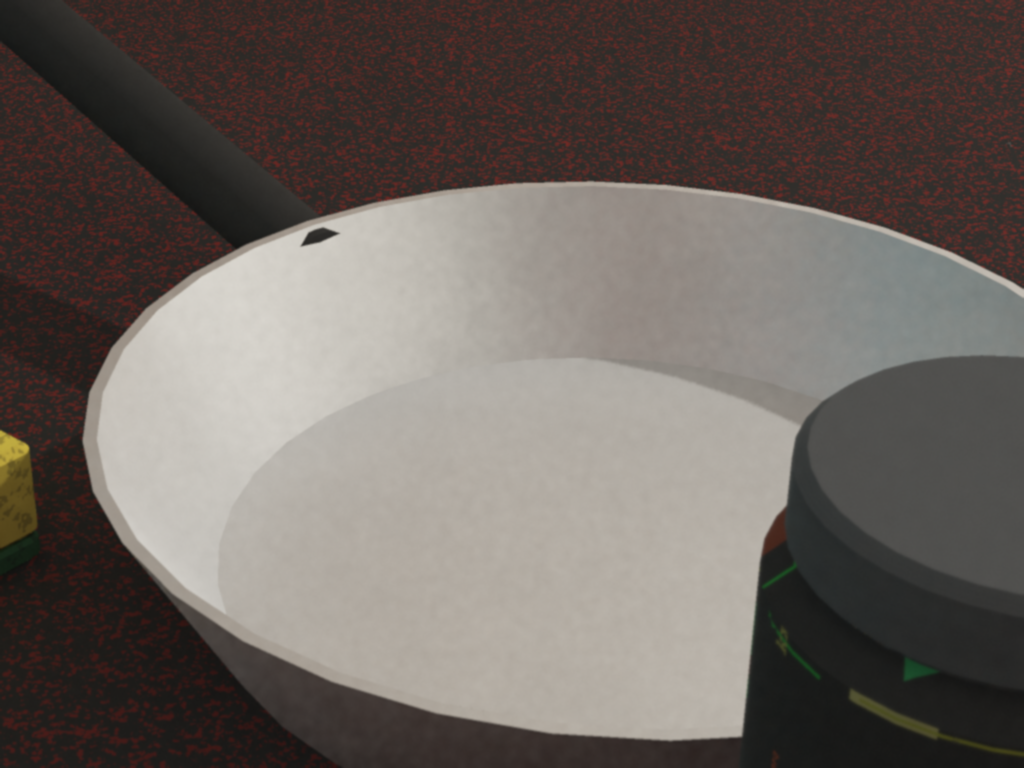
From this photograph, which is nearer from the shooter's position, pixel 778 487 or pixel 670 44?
pixel 778 487

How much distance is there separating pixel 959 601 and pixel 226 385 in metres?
0.28

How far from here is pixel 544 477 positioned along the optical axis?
50.4 centimetres

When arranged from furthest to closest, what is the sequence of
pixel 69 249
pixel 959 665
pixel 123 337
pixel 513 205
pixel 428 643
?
1. pixel 69 249
2. pixel 513 205
3. pixel 123 337
4. pixel 428 643
5. pixel 959 665

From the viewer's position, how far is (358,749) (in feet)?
1.29

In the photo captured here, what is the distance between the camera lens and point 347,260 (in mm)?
537

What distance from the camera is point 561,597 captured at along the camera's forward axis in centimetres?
45.9

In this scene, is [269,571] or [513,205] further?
[513,205]

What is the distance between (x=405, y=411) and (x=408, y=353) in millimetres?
21

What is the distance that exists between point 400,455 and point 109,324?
0.12 metres

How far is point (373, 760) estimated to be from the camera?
39.5cm

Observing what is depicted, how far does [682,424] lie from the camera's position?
1.731 feet

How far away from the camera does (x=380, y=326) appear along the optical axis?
0.54m

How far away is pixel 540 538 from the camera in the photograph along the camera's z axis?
1.574ft

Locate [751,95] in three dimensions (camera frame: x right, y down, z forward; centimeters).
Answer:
(8.8, -10.6, 74.4)

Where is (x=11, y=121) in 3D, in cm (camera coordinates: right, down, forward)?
(-17.5, -9.2, 70.5)

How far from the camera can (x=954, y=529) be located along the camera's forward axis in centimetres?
26.3

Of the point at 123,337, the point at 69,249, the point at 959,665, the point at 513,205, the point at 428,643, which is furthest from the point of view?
the point at 69,249

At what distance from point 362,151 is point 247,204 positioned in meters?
0.15

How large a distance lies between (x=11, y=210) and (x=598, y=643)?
0.29 metres

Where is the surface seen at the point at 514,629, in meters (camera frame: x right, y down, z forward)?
(0.001, 0.055, 0.448)

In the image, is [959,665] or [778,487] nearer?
[959,665]

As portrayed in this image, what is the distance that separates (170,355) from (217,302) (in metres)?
0.03
